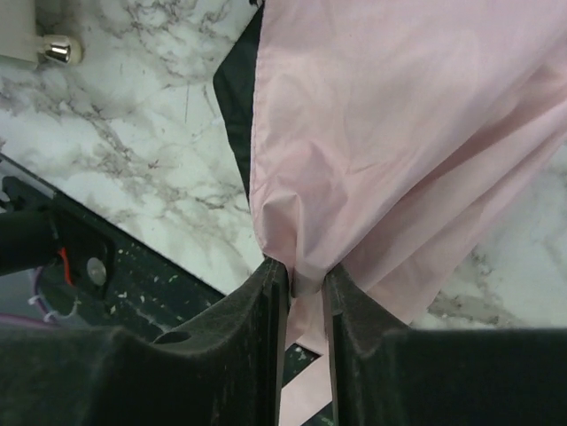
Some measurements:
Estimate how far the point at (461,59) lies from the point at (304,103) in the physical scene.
Approx. 6.6 cm.
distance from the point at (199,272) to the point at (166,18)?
Approx. 20.4 cm.
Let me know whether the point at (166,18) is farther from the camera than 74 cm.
No.
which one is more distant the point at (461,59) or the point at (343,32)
The point at (343,32).
